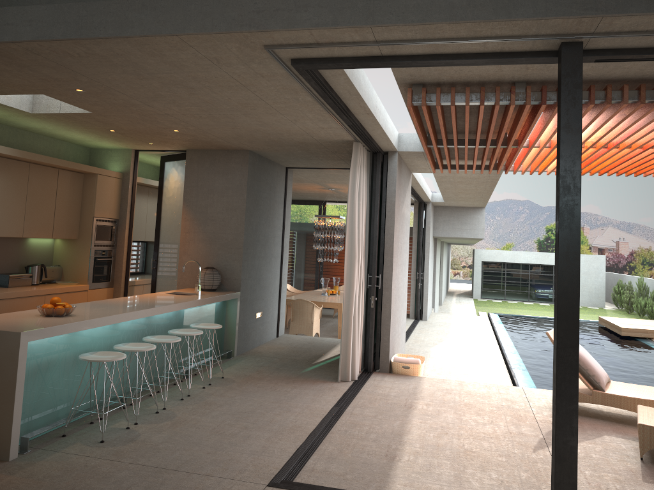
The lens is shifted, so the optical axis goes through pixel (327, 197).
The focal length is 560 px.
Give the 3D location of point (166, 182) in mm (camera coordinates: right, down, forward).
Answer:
(-2580, -250, 9067)

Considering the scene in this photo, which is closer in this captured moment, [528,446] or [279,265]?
[528,446]

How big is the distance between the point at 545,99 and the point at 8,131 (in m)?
6.50

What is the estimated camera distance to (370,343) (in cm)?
738

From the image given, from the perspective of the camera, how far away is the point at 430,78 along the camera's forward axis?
4.33 metres

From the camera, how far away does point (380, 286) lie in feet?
24.9

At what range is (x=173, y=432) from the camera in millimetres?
4734

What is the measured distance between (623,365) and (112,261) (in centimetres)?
918

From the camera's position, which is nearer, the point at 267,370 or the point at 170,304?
the point at 170,304

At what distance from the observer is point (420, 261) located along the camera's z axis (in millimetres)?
15450

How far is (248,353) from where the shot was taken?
26.8 feet

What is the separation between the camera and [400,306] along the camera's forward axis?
28.2ft

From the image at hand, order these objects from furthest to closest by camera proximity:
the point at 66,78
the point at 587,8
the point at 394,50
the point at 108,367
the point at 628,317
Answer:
the point at 628,317 → the point at 108,367 → the point at 66,78 → the point at 394,50 → the point at 587,8

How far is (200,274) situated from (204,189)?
4.87 feet

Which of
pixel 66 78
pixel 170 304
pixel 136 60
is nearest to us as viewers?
pixel 136 60

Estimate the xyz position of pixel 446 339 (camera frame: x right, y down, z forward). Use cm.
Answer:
(261, 312, 1237)

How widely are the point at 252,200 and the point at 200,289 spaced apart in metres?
1.66

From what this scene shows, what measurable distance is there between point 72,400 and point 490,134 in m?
4.46

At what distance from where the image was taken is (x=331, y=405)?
577cm

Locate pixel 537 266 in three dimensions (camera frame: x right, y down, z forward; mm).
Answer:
(11607, 3793, 31129)

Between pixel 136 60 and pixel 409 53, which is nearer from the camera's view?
pixel 409 53

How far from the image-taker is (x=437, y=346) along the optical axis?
11.4 metres

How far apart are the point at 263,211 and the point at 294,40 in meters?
5.41
